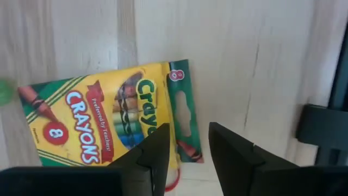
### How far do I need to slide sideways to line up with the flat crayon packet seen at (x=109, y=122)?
Left: 2.1 in

